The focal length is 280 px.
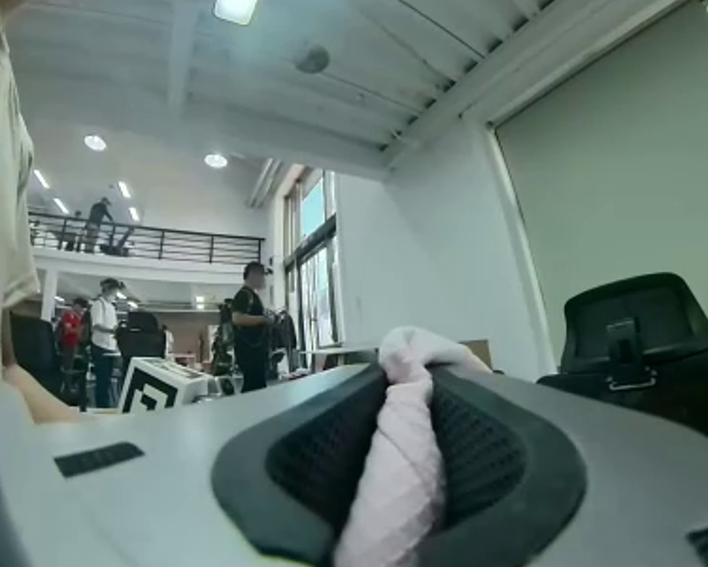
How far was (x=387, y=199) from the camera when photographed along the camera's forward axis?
2.850 meters

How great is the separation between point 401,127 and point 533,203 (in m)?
1.461

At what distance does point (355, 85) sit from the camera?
6.117 feet

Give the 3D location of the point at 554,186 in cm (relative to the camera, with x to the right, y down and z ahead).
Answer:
(131.3, -59.9, 151.0)

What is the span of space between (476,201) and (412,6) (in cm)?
139.6

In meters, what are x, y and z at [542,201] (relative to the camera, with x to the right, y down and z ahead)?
(1.265, -0.514, 1.596)

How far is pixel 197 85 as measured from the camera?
174.1 cm

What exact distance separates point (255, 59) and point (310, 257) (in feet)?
13.283

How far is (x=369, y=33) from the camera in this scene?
4.547 feet

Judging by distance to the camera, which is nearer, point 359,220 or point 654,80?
point 654,80

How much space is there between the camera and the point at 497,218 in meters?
1.718

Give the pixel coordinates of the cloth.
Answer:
(391, 492)

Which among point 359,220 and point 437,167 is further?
point 359,220

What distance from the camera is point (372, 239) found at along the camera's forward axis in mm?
3109

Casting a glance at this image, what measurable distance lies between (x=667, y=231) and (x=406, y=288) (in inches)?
80.41

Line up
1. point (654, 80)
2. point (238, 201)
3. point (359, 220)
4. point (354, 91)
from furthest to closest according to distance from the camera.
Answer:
1. point (238, 201)
2. point (359, 220)
3. point (354, 91)
4. point (654, 80)

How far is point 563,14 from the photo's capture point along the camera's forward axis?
3.131ft

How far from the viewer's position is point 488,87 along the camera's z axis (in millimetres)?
1598
